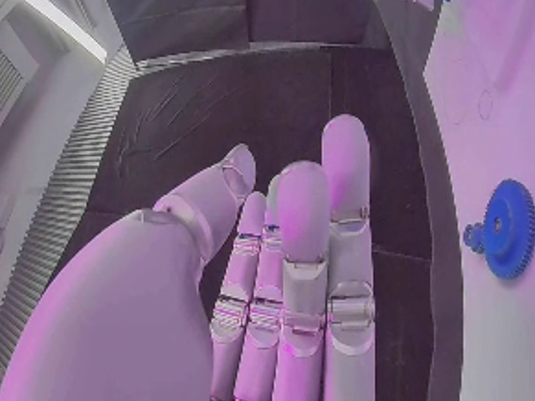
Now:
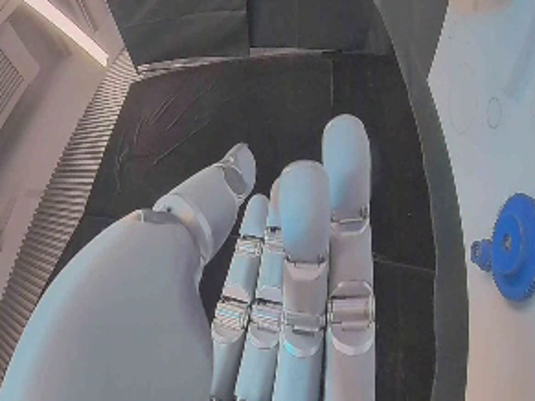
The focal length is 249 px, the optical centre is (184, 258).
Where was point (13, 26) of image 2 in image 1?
[11, 24]
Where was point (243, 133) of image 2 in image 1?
[242, 128]
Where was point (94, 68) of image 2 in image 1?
[93, 65]
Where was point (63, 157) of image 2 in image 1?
[63, 154]
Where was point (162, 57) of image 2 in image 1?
[162, 53]
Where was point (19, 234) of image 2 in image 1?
[20, 232]
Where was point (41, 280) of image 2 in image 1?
[43, 276]
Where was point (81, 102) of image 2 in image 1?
[81, 99]
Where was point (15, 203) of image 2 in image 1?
[16, 201]
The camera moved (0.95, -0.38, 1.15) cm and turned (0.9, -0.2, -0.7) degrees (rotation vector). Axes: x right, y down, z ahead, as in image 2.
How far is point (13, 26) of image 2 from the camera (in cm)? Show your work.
Match in image 1: (11, 24)
Lens distortion: too large to triangulate
Depth ≈ 116.1 cm
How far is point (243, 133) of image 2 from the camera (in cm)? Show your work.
Match in image 1: (242, 128)
Lens distortion: too large to triangulate
Depth ≈ 84.1 cm
